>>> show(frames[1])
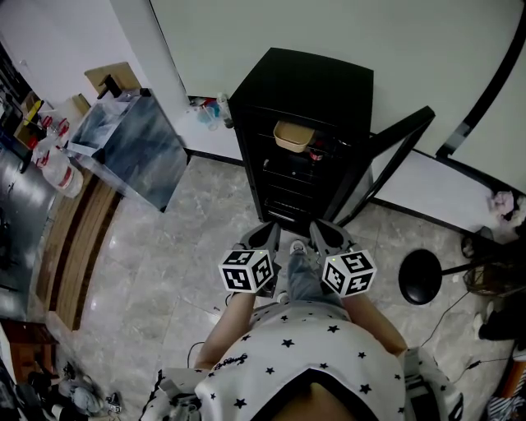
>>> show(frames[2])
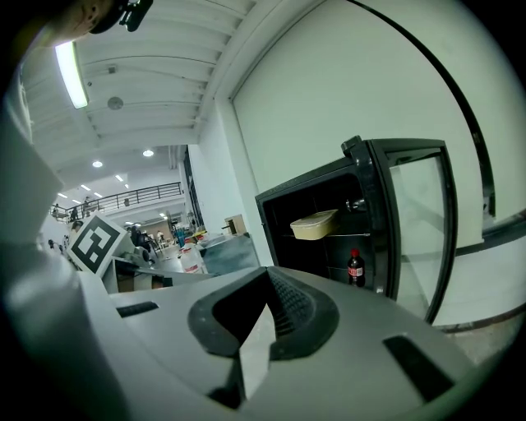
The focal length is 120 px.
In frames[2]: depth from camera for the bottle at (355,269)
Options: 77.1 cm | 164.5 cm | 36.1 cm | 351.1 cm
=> 36.1 cm
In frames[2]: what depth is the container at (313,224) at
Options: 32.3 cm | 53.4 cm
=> 32.3 cm
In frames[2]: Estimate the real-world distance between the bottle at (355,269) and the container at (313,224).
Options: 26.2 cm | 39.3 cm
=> 26.2 cm
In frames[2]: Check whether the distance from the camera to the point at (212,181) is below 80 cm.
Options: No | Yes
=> No
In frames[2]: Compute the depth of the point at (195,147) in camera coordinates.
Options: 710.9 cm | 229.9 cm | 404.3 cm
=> 229.9 cm
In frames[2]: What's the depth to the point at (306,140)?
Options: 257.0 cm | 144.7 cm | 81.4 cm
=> 81.4 cm
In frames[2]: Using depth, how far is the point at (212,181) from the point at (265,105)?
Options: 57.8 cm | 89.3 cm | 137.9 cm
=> 137.9 cm
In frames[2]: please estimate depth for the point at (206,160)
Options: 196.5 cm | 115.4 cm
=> 196.5 cm
